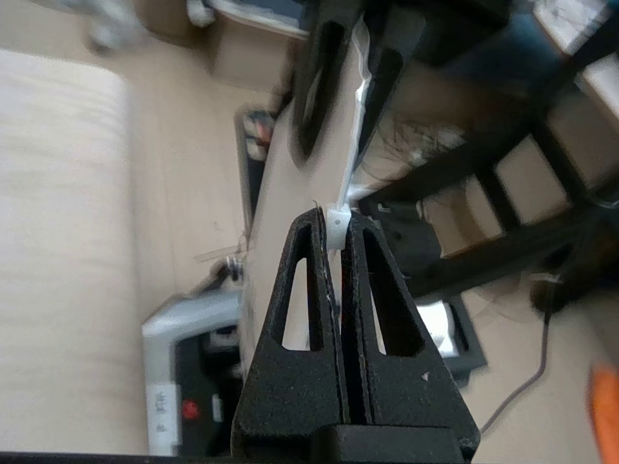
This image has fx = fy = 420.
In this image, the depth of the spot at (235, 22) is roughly 4.6 ft.
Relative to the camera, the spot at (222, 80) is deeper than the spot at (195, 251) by 1.4 ft.
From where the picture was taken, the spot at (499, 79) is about 5.8 ft away.
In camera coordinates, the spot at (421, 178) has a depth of 1.0 ft.
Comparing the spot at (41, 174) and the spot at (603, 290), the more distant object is the spot at (603, 290).
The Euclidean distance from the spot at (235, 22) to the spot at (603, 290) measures 5.2 ft.
